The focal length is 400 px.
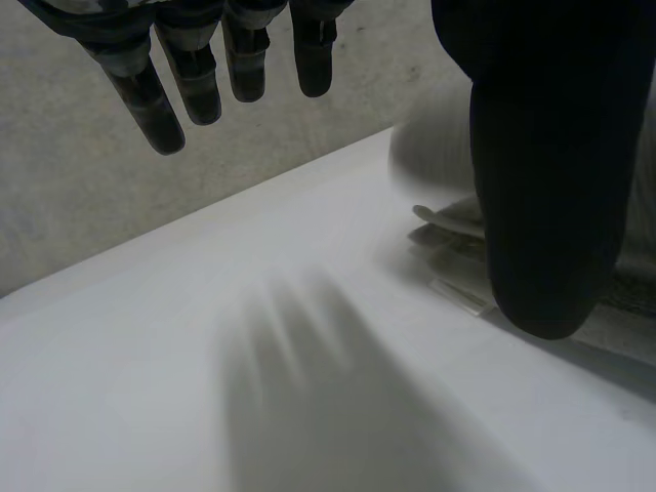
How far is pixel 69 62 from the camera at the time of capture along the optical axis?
542mm

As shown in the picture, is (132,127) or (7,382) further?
(132,127)

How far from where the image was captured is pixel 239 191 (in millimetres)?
665

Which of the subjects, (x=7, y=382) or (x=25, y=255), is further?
(x=25, y=255)

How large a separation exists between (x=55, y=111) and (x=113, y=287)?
0.276 meters

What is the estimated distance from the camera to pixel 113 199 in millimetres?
613

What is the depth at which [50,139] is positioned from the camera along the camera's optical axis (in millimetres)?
564

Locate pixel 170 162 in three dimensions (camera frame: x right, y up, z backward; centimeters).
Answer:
(-24.6, 13.5, -62.2)

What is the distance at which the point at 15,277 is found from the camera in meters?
0.603

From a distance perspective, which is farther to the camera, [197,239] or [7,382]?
[197,239]

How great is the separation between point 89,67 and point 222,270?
1.208ft

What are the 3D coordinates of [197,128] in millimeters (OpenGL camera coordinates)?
(-203, 186, -617)

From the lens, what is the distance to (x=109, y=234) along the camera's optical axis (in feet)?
2.055

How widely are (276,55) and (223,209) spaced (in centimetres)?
25.2

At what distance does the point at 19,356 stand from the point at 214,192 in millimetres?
347

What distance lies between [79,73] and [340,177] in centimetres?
38.8

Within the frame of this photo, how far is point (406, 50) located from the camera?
2.238 feet

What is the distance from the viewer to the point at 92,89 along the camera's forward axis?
560 mm

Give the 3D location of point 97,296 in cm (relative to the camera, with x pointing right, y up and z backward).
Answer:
(-27.4, -5.6, -47.4)

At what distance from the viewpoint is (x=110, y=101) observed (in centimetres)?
57.2
